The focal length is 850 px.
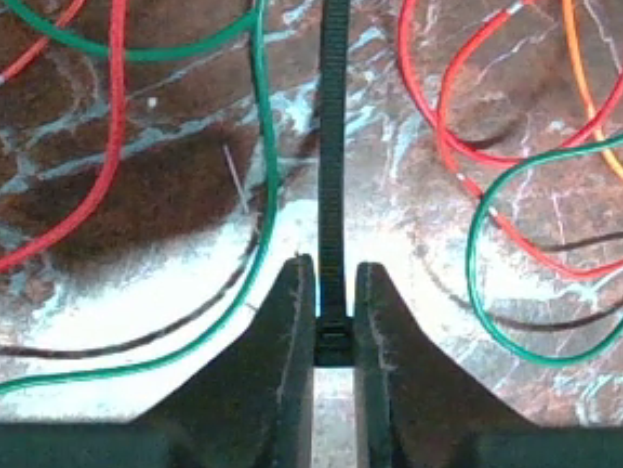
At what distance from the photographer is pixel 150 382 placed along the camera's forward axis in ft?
0.554

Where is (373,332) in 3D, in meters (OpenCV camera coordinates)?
(0.008, 0.012, 0.107)

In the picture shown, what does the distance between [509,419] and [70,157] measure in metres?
0.095

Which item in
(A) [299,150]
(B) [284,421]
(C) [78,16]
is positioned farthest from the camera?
(A) [299,150]

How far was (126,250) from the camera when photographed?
157 mm

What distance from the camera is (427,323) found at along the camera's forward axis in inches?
7.38

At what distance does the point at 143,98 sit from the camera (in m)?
0.148

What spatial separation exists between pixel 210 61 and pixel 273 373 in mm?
74

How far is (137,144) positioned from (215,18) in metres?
0.026

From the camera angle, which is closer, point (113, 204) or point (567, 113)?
point (113, 204)

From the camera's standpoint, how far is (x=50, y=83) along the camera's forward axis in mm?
142

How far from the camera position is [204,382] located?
92 millimetres

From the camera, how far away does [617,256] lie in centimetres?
20.1

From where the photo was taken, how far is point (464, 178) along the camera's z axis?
0.176 meters

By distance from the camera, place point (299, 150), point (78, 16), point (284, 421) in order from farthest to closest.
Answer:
point (299, 150)
point (78, 16)
point (284, 421)

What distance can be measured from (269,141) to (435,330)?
0.199 ft

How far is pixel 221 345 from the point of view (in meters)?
0.171

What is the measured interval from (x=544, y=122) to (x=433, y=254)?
0.037m

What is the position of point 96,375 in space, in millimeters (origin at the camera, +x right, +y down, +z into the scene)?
(-41, 26, 163)

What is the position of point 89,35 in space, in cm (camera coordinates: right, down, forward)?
(-3.7, -3.3, 14.1)

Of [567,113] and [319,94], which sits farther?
[567,113]

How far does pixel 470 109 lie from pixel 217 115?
53 millimetres

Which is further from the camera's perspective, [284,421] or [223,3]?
[223,3]
